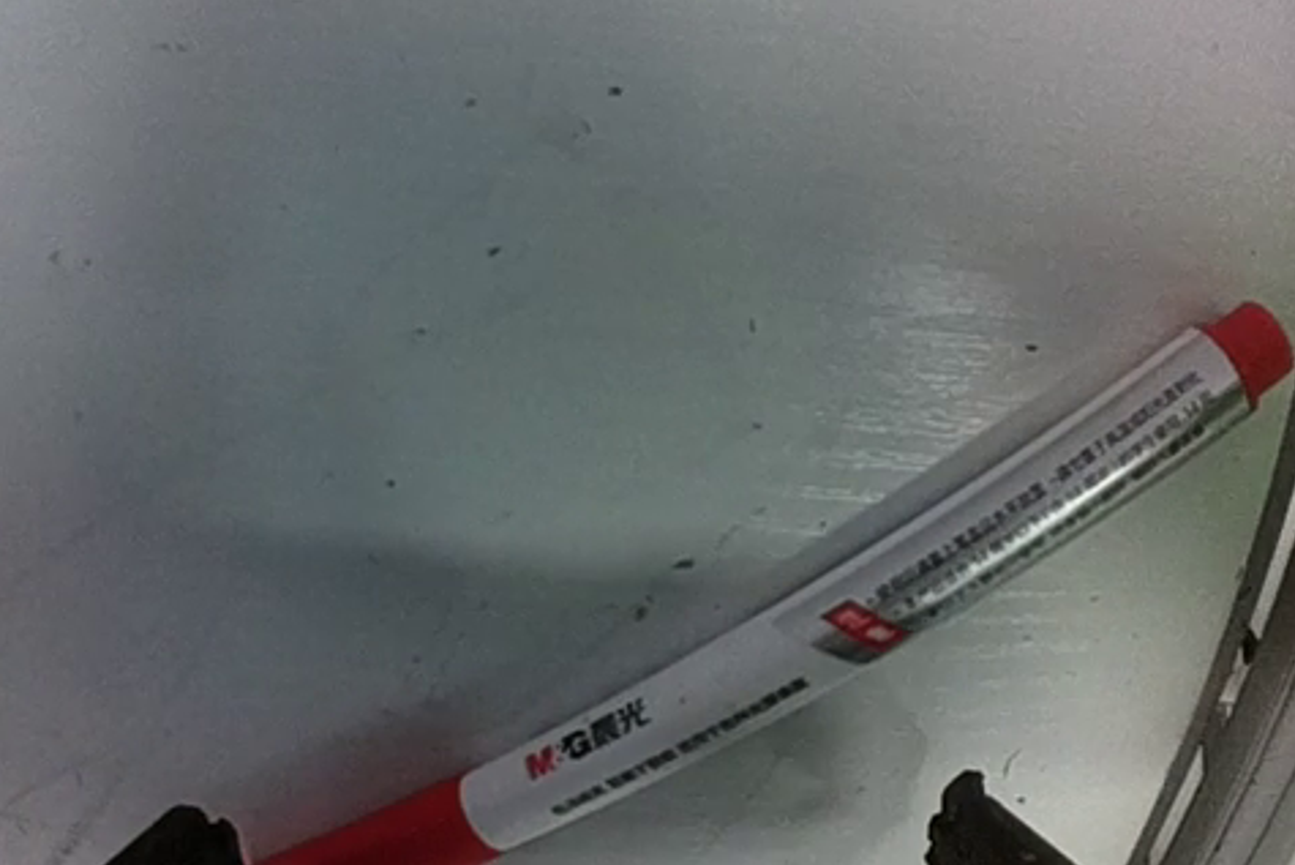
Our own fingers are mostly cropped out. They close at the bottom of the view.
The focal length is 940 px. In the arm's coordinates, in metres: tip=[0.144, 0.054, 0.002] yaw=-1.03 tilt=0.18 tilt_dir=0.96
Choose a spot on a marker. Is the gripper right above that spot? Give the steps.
Marker: pixel (789, 678)
Going straight down, the gripper lands at: (602, 802)
Gap right in the image ≈ 0.020 m
Gap up in the image ≈ 0.018 m
Image right, in the arm's axes = (cos(yaw), sin(yaw)) = (cos(-1.03), sin(-1.03)) = (0.515, -0.857)
Image up, in the arm's axes = (-sin(yaw), cos(yaw)) = (0.857, 0.515)
Move = gap right × image right + gap up × image up = 0.020 × (0.515, -0.857) + 0.018 × (0.857, 0.515) = (0.026, -0.008) m
Goal = tip + move = (0.144, 0.054) + (0.026, -0.008) = (0.170, 0.046) m
Length of the move = √(0.026² + (-0.008)²) = 0.027 m
Lined up (within 0.02 m)? 0.027 ≥ 0.02, so no
